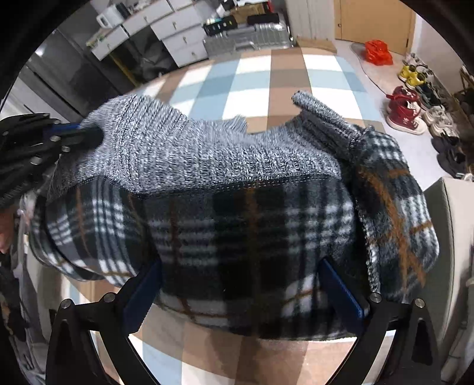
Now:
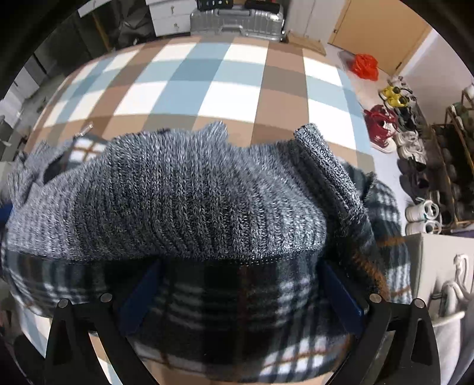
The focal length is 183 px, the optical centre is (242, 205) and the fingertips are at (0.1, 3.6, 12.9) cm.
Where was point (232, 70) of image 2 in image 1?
[244, 79]
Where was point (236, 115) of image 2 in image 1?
[252, 114]
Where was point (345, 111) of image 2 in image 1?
[347, 90]
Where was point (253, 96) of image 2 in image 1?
[264, 95]
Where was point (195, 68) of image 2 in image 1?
[214, 85]
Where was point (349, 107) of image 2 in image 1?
[351, 85]
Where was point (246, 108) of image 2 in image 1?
[260, 106]
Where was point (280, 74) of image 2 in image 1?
[285, 73]
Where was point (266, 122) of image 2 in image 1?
[278, 112]
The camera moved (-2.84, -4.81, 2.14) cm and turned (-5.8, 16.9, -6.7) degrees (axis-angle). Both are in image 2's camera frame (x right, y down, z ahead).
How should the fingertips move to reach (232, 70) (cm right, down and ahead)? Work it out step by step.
Same point in image 1: (244, 79)
Lens distortion: too large to triangulate
Depth ~ 21.3 cm
Right of the camera ~ -1.6 cm
Down from the camera ~ -19.8 cm
From the fingertips = (right, down, depth) - fingertips = (-1.6, -19.8, 21.3) - (0.1, 3.6, 12.9) = (-1.7, -23.4, 8.4) cm
Between the fingers? no
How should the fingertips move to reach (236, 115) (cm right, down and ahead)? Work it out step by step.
Same point in image 1: (252, 114)
Lens distortion: too large to triangulate
Depth ~ 19.1 cm
Right of the camera ~ -0.7 cm
Down from the camera ~ -10.2 cm
From the fingertips = (right, down, depth) - fingertips = (-0.7, -10.2, 19.1) - (0.1, 3.6, 12.9) = (-0.8, -13.8, 6.2) cm
Between the fingers? no
